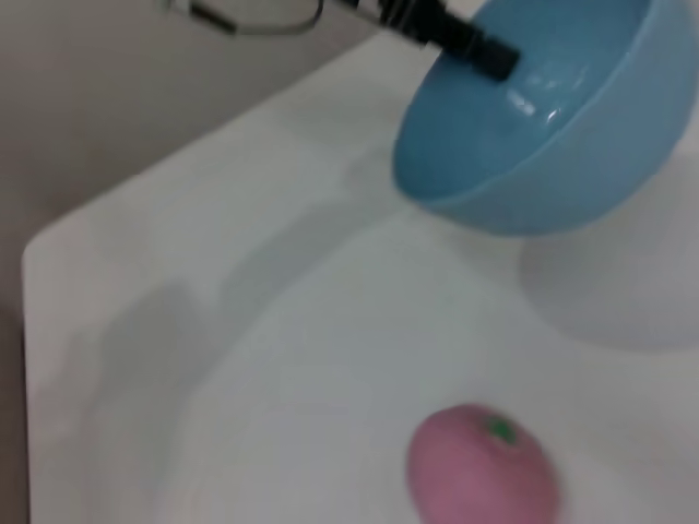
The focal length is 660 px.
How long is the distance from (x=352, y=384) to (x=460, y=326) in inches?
3.22

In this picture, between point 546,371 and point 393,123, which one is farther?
point 393,123

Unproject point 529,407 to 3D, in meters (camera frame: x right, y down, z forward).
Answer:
(0.097, 0.081, 0.374)

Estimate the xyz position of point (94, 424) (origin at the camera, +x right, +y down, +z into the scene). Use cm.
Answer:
(-20.4, 12.5, 52.0)

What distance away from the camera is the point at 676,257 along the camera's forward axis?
394mm

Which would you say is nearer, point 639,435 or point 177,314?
point 639,435

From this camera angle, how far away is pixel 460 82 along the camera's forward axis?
411 mm

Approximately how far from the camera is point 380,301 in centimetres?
48.2

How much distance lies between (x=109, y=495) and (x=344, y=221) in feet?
0.889

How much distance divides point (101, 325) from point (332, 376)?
25.9cm

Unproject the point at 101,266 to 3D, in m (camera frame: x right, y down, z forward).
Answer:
(-0.256, 0.004, 0.666)

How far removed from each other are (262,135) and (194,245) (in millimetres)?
153

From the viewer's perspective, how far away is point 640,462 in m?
0.328

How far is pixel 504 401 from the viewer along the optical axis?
0.384 m

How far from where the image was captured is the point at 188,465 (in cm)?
45.6

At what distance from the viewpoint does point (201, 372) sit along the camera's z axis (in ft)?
1.674

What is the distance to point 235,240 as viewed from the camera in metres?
0.603

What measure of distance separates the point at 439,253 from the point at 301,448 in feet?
0.555

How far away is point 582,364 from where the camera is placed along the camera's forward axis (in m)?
0.378

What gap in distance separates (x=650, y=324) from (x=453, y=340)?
0.386 ft
